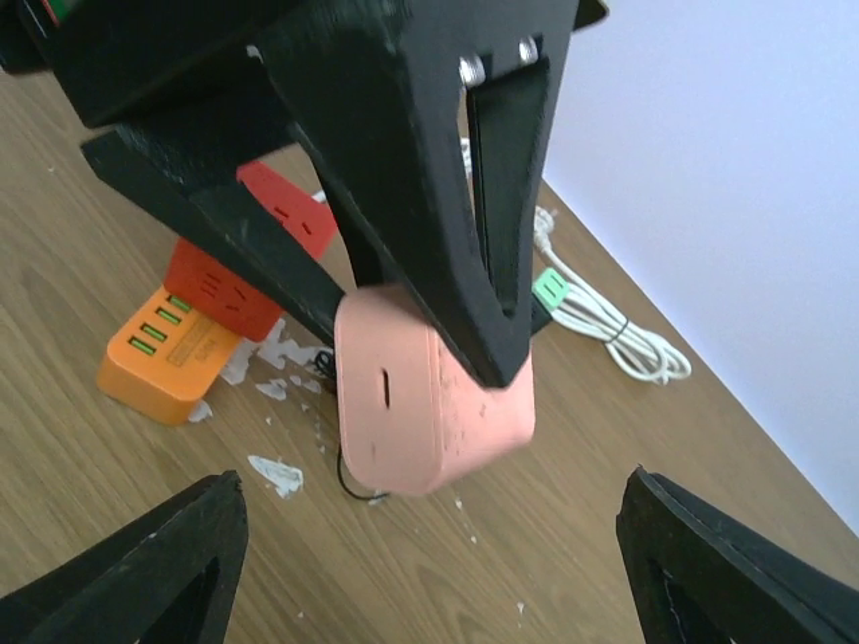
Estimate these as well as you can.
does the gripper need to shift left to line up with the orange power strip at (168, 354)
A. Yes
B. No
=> A. Yes
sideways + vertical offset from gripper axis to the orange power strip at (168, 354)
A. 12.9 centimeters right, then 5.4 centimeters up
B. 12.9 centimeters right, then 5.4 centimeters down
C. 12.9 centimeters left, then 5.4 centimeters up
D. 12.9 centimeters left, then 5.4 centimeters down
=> D. 12.9 centimeters left, then 5.4 centimeters down
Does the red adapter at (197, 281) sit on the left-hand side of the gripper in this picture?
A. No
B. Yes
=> B. Yes
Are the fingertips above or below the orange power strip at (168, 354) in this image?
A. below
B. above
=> A. below
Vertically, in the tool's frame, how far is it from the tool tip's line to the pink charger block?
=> 0.9 centimeters up
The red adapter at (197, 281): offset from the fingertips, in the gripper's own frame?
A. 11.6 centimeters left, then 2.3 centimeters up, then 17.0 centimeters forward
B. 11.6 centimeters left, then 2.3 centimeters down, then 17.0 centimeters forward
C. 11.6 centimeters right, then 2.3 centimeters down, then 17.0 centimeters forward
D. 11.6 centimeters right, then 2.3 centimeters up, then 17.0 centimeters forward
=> B. 11.6 centimeters left, then 2.3 centimeters down, then 17.0 centimeters forward
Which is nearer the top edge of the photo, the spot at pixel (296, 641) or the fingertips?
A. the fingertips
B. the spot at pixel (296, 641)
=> A. the fingertips
